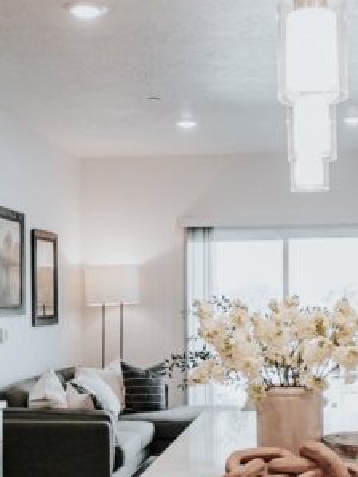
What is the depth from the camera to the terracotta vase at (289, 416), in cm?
229.7
